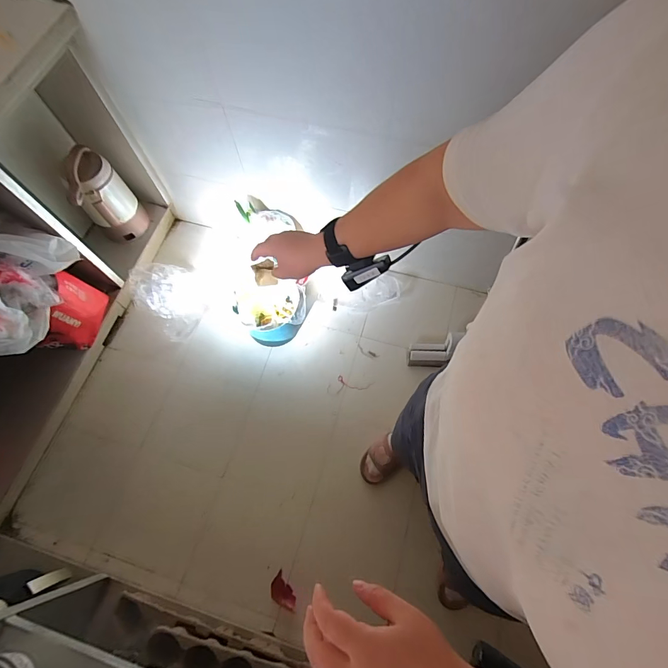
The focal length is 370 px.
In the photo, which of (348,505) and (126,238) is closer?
(348,505)

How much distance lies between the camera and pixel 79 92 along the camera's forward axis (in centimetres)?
99.8

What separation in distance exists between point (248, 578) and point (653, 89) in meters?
1.294

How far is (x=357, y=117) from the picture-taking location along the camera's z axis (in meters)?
1.081

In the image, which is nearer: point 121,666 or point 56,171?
point 121,666

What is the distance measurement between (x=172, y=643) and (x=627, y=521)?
0.968 meters

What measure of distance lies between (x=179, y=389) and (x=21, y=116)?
869 mm

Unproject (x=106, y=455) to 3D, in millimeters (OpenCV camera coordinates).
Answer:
(-735, 395, 1175)

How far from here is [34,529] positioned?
3.581ft

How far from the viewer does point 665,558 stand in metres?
0.153

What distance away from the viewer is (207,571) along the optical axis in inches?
42.49

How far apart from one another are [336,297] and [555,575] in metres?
1.257

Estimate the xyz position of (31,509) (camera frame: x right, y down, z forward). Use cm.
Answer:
(-92.5, 53.7, 110.7)

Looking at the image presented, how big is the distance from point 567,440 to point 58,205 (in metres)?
1.542

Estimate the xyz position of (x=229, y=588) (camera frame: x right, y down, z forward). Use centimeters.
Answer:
(-31.0, 74.9, 106.2)

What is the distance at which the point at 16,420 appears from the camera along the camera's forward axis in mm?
1155

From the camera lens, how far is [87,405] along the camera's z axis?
1.237 m

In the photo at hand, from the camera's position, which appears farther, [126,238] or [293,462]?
[126,238]

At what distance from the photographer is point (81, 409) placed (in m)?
1.231

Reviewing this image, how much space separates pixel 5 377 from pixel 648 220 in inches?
61.04

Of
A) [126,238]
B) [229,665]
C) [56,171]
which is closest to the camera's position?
[229,665]

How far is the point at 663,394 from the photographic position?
6.17 inches

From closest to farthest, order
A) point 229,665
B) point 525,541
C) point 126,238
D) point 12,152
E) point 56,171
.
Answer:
point 525,541, point 229,665, point 12,152, point 56,171, point 126,238
